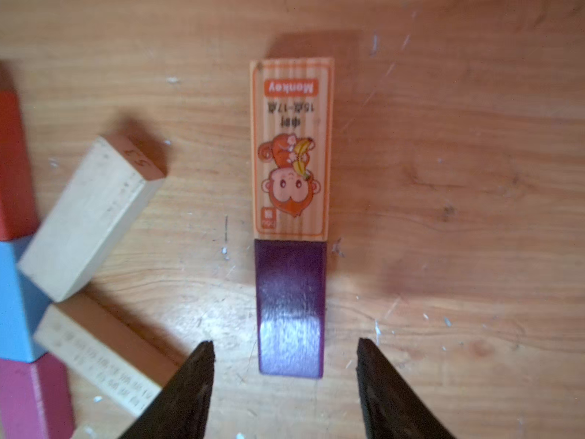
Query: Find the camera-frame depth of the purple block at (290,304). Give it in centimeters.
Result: 9.9
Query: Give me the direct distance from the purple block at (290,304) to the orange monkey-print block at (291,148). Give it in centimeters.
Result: 5.6
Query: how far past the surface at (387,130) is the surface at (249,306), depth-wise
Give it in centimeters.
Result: 2.4
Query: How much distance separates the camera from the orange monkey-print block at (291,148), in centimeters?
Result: 8.7
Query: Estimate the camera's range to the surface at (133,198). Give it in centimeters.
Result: 9.8
